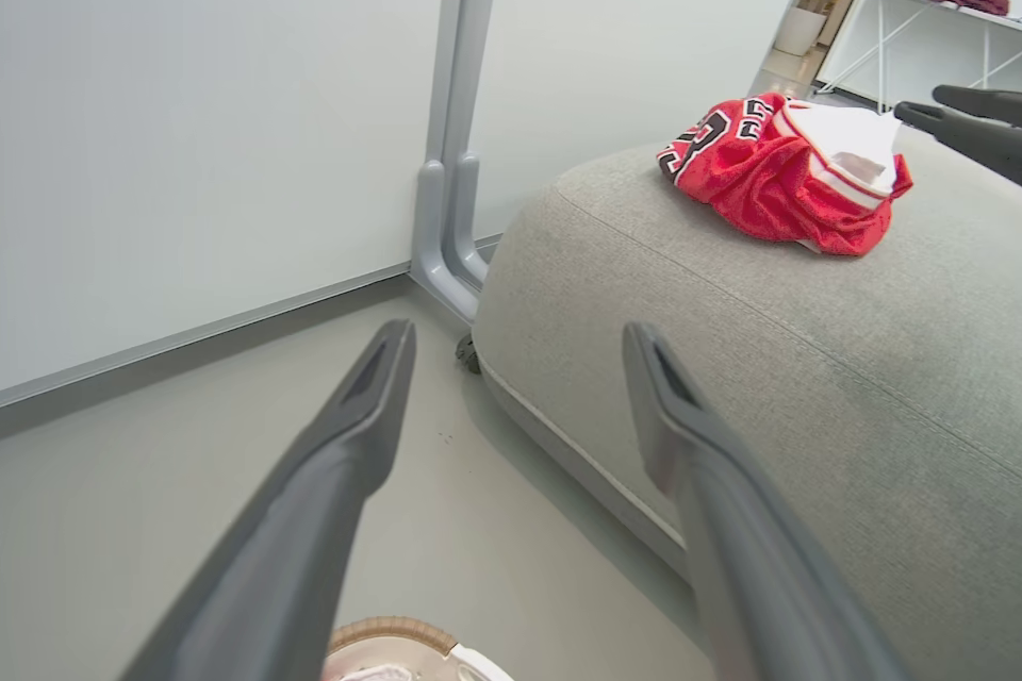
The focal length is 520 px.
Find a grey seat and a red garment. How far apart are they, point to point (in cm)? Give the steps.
Grey seat: at (912, 370), depth ≈ 35.0 cm
Red garment: at (742, 163), depth ≈ 40.6 cm
Gap across the image ≈ 18.3 cm
Depth gap = 40.6 - 35.0 = 5.6 cm
Total distance = √(gap across the image² + depth gap²) = √(18.3² + 5.6²) = 19.1 cm
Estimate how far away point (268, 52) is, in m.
0.495
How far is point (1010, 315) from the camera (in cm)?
40.0
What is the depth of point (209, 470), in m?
0.535
